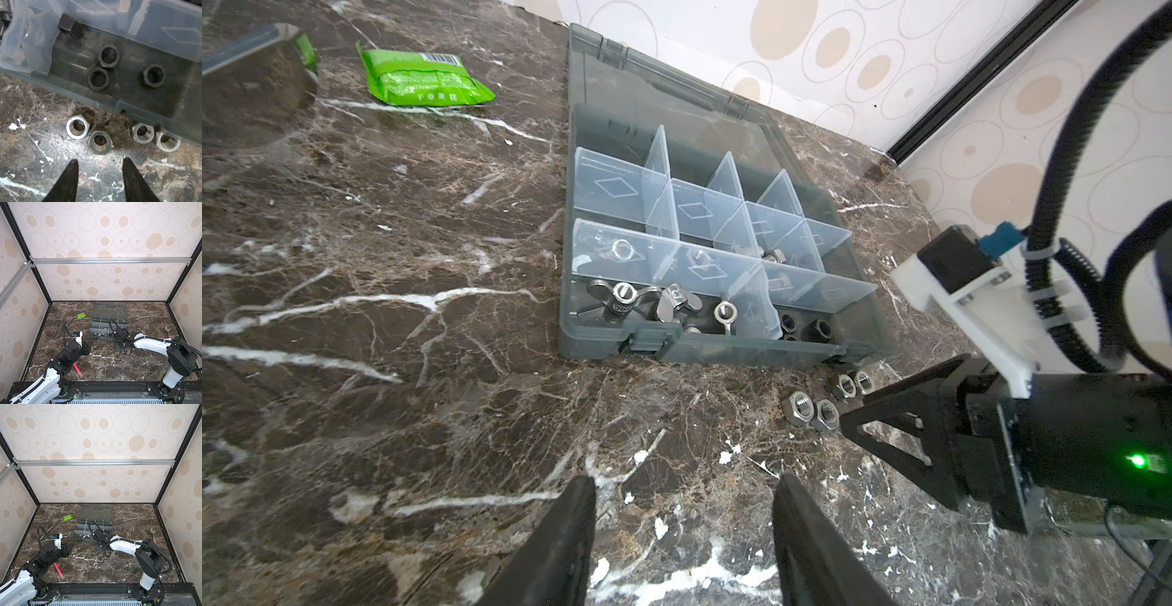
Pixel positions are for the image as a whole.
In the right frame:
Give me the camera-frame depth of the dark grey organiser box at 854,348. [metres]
0.291 metres.
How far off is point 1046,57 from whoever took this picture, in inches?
23.4 inches.
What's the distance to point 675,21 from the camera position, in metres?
0.490 metres.
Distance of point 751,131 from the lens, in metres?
0.507 metres.
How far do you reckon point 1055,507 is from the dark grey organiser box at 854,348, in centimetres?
33.2 centimetres.
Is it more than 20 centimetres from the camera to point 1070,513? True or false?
True.
